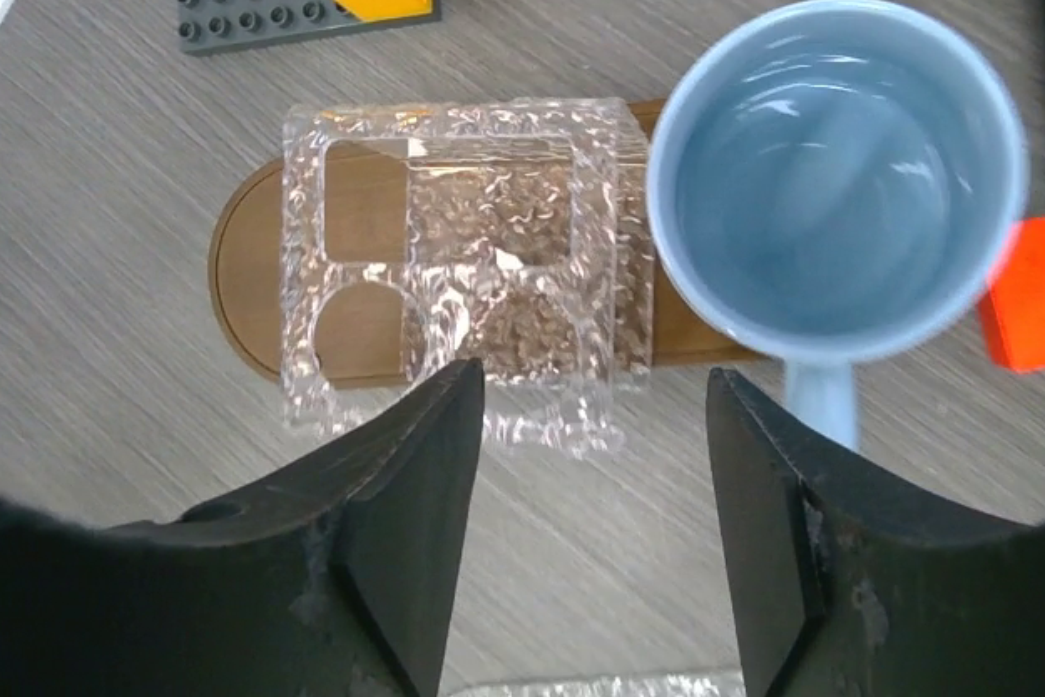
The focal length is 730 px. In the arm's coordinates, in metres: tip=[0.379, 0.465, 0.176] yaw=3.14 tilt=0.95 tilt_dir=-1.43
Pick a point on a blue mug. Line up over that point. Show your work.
Blue mug: pixel (838, 181)
Where the gripper would land: (663, 362)
Error right in the picture: about 0.064 m
Error up in the picture: about 0.064 m
Picture right, in the arm's axes = (cos(yaw), sin(yaw)) = (cos(3.14), sin(3.14)) = (-1.000, 0.002)
Picture up, in the arm's axes = (-sin(yaw), cos(yaw)) = (-0.002, -1.000)
Move = error right * picture right + error up * picture up = 0.064 * (-1.000, 0.002) + 0.064 * (-0.002, -1.000) = (-0.064, -0.064) m
Target = tip + move = (0.379, 0.465) + (-0.064, -0.064) = (0.315, 0.401) m
Distance to move = sqrt((-0.064)^2 + (-0.064)^2) = 0.091 m
Lined up before the move (within 0.02 m)? 0.091 >= 0.02, so no
